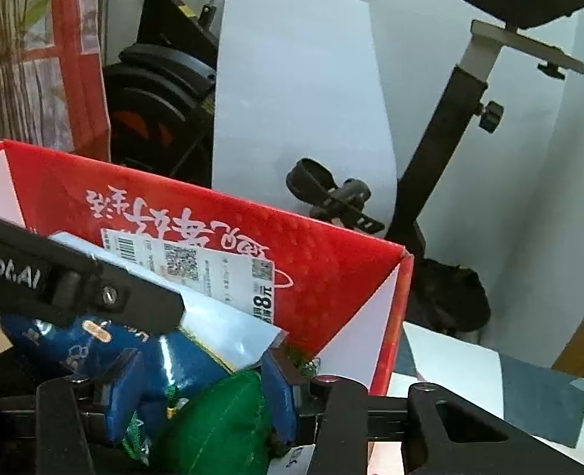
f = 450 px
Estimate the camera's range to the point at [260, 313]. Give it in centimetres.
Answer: 28.5 cm.
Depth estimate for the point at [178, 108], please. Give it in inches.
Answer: It's 33.6 in away.
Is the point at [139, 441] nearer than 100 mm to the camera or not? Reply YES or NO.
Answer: NO
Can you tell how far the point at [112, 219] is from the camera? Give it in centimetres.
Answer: It's 29.0 cm away.
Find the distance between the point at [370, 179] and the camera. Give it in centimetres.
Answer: Approximately 79.6 cm.
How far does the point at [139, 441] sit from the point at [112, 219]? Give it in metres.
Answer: It's about 0.153 m.
